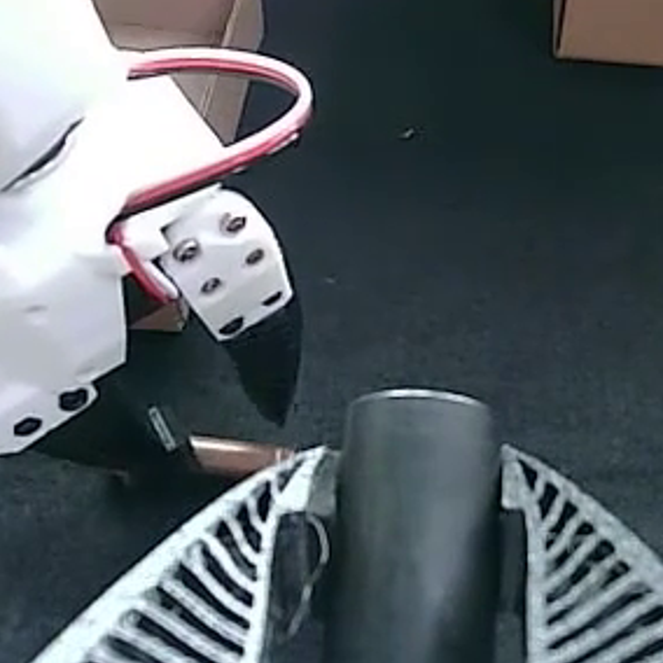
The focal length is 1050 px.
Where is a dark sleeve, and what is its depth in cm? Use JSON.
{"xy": [412, 552], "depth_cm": 12.1}
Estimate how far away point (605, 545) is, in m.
0.114
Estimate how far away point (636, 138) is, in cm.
38.4
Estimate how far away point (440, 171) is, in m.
0.368
